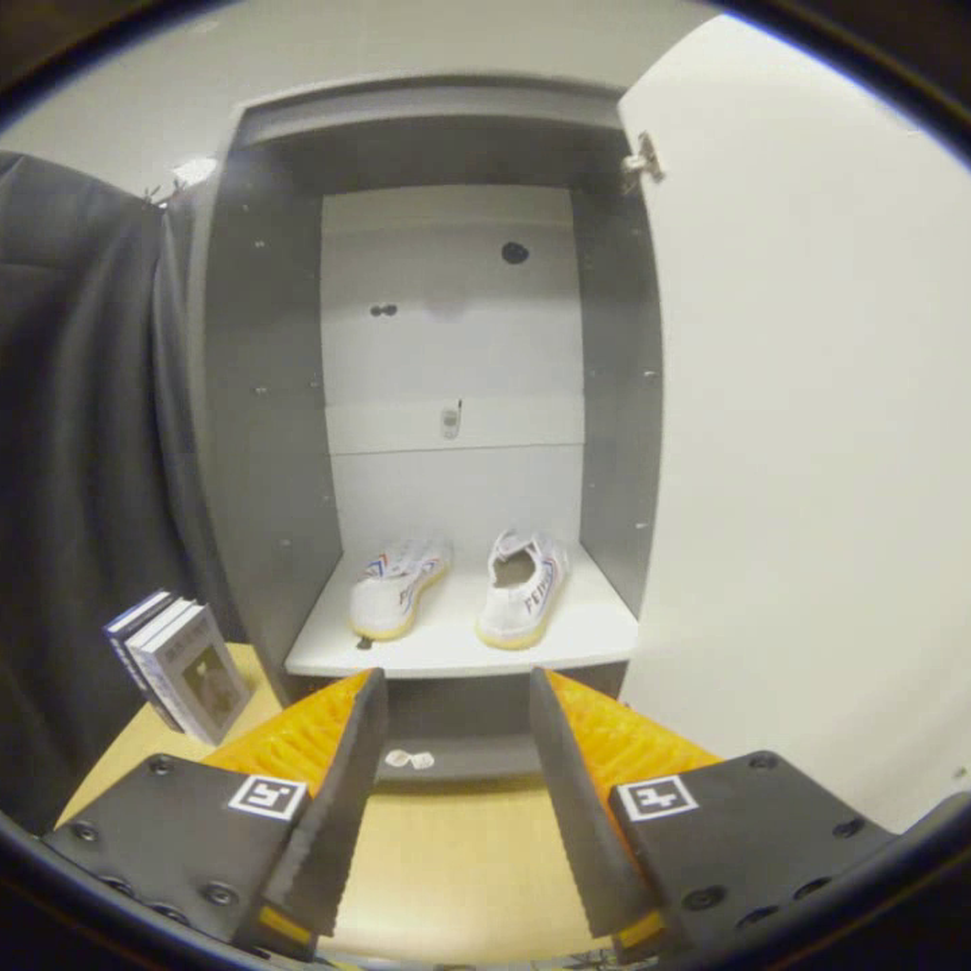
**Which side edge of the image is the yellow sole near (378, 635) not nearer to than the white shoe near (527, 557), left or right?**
Right

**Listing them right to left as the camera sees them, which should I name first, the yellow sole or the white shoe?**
The white shoe

